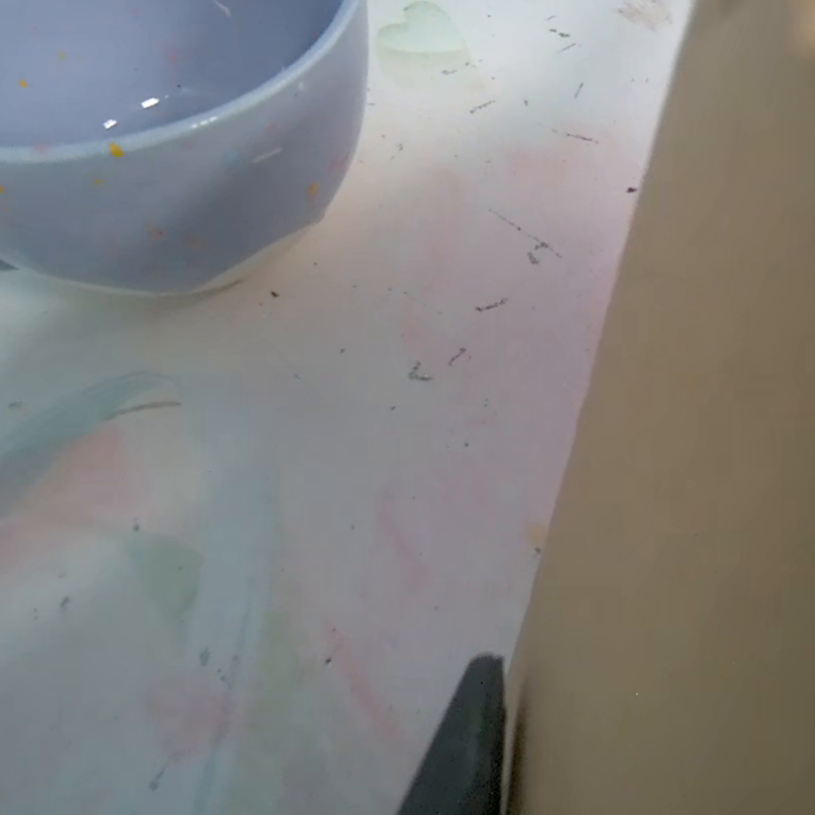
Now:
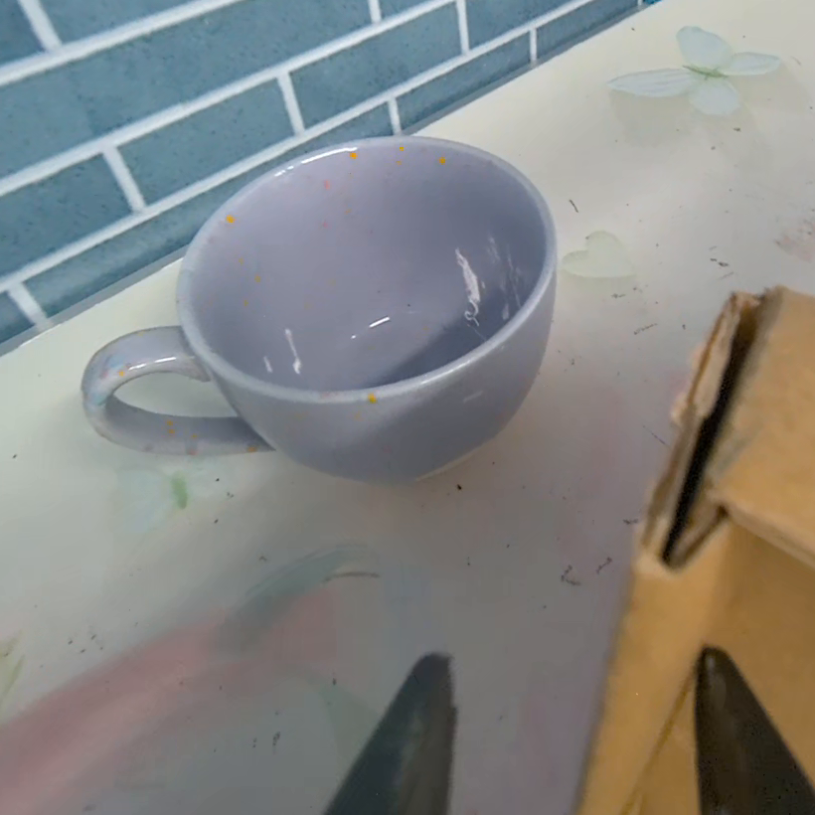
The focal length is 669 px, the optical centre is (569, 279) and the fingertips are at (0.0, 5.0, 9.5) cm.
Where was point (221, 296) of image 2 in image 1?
out of view
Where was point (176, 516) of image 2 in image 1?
out of view
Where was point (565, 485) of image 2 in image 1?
[404, 280]
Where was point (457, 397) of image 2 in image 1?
[247, 154]
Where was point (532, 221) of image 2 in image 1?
out of view
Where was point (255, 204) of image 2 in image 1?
out of view
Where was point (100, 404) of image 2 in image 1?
out of view
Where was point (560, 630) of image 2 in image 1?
[415, 431]
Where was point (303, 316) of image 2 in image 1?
out of view
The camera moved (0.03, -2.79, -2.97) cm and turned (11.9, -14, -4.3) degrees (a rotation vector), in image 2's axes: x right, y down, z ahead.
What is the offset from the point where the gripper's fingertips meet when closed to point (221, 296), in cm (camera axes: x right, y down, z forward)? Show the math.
Same point in image 1: out of view, so can't triangulate
Depth: about 22.1 cm
Right of the camera = (x - centre x) * depth / focal length = (221 - 569) * 22.1 / 669 = -11.5 cm
Down from the camera = (y - centre y) * depth / focal length = (296 - 279) * 22.1 / 669 = 0.6 cm
Offset = (right, down, depth) - fingertips = (-11.5, 0.6, 22.1) - (0.0, 5.0, 9.5) = (-11.5, -4.4, 12.6) cm
Between the fingers? no
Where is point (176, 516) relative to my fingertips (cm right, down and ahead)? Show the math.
Same point in image 1: out of view, so can't triangulate
Depth: about 23.4 cm
Right of the camera: about -13.7 cm
Down from the camera: about 7.7 cm
Offset = (right, down, depth) - fingertips = (-13.7, 7.7, 23.4) - (0.0, 5.0, 9.5) = (-13.7, 2.7, 13.9) cm
Between the fingers? no
